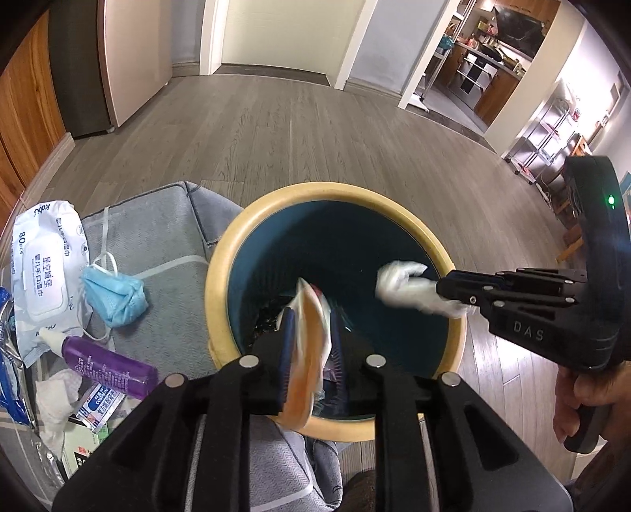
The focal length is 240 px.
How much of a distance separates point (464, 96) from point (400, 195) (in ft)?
7.75

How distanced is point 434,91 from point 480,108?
0.54 metres

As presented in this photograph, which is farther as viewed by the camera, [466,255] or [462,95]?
[462,95]

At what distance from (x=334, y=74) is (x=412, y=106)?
1.961 feet

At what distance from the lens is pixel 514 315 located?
92mm

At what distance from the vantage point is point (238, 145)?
674mm

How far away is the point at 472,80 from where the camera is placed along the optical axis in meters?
1.64

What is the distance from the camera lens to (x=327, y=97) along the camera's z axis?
101.6 centimetres

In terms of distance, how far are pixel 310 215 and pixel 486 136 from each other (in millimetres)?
2317

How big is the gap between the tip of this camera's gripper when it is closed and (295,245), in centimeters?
19.2

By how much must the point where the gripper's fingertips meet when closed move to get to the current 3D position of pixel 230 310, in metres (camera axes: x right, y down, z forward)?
(-0.065, 0.007, 0.054)

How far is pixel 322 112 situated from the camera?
90.9 cm

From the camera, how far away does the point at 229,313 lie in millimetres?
177

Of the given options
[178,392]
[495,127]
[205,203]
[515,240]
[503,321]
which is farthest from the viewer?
[495,127]

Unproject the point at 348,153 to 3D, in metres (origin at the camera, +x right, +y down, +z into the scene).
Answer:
(0.127, -0.364, 0.777)

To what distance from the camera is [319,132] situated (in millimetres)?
807

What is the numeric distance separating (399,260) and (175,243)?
264mm

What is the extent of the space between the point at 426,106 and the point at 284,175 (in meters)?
1.50

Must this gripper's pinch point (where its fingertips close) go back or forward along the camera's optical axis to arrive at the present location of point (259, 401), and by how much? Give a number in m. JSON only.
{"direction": "back", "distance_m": 0.072}

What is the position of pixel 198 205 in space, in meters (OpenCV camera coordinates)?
(-0.167, -0.077, 0.322)

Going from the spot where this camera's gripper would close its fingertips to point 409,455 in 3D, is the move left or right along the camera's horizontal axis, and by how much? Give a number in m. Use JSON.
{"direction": "right", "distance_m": 0.022}

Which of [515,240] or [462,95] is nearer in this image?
[515,240]

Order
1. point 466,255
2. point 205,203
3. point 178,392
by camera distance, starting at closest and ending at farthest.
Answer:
point 178,392 < point 205,203 < point 466,255

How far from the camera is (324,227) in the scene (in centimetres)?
30.2

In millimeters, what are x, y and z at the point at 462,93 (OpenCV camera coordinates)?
(1669, -1828, 1829)

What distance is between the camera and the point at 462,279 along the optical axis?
0.16m

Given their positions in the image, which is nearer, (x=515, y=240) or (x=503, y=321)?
(x=503, y=321)
